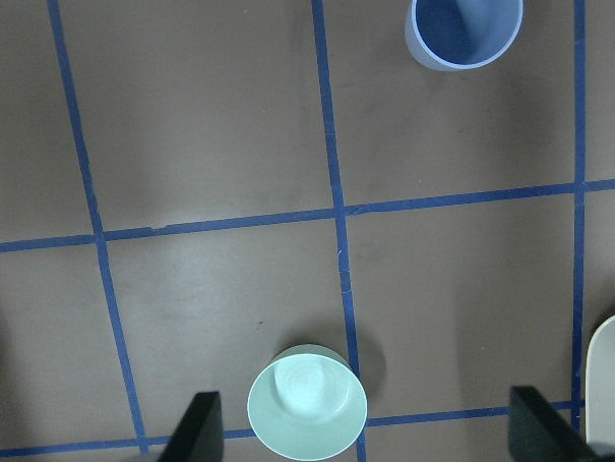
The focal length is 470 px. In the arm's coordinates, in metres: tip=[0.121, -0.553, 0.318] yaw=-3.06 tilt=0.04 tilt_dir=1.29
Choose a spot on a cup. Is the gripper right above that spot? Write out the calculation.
Cup: pixel (308, 407)
Spot straight below the gripper: (345, 239)
Gap right in the image ≈ -0.042 m
Gap up in the image ≈ -0.184 m
Image right, in the arm's axes = (cos(yaw), sin(yaw)) = (cos(-3.06), sin(-3.06)) = (-0.997, -0.082)
Image up, in the arm's axes = (-sin(yaw), cos(yaw)) = (0.082, -0.997)
Move = gap right · image right + gap up · image up = -0.042 · (-0.997, -0.082) + (-0.184) · (0.082, -0.997) = (0.027, 0.187) m
New position = tip + move = (0.121, -0.553) + (0.027, 0.187) = (0.148, -0.366) m
Distance to move = √(0.027² + 0.187²) = 0.189 m
Lined up (within 0.02 m)? 0.189 ≥ 0.02, so no
